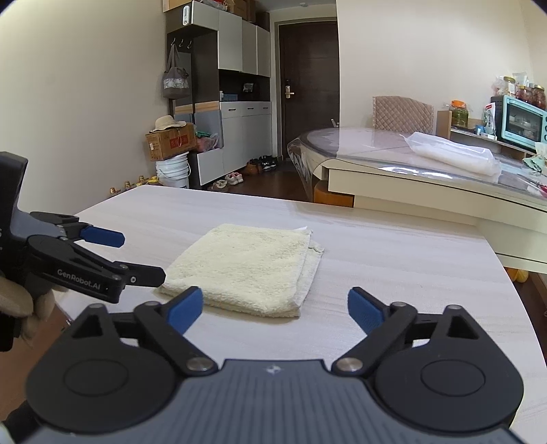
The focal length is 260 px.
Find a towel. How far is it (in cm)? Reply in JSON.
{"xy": [261, 272], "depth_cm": 25.6}
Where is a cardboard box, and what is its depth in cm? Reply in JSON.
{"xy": [166, 144], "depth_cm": 189.1}
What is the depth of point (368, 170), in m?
0.384
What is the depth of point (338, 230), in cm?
36.7
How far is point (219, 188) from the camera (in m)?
2.428
